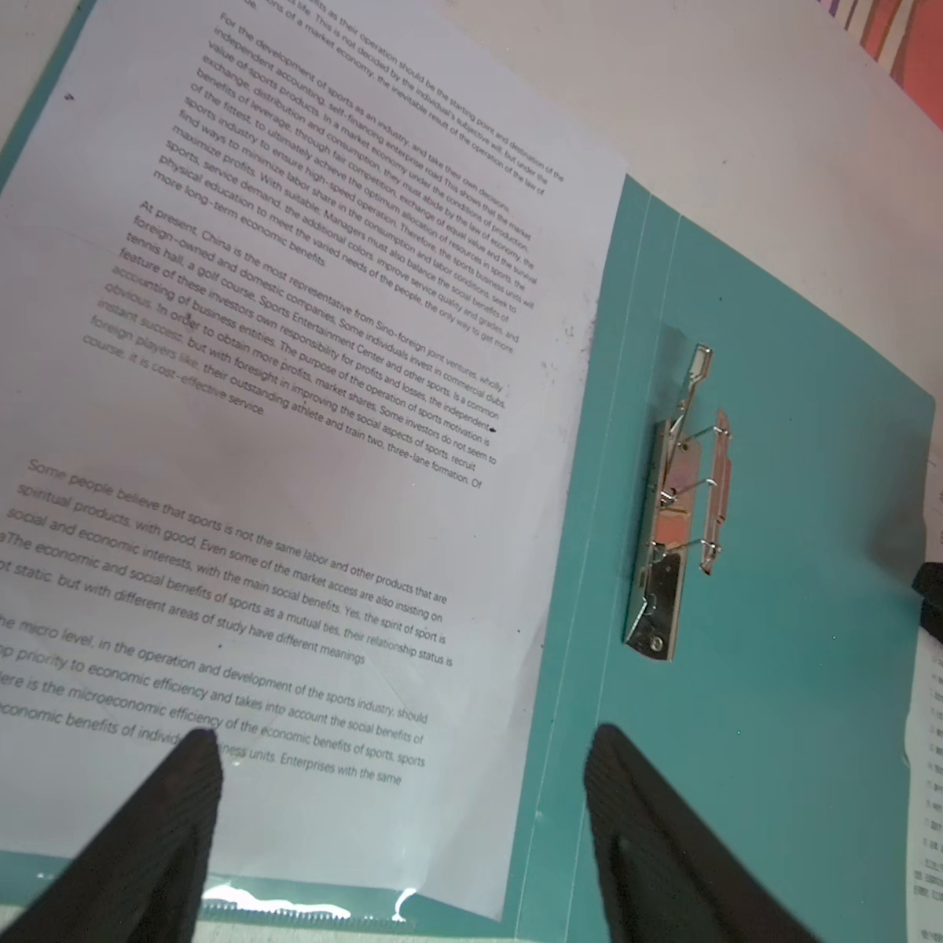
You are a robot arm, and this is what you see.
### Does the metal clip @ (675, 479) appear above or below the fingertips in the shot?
above

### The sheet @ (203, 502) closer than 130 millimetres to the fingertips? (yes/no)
yes

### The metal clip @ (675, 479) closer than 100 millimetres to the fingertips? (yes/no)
no

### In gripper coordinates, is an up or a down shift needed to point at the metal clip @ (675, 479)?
down

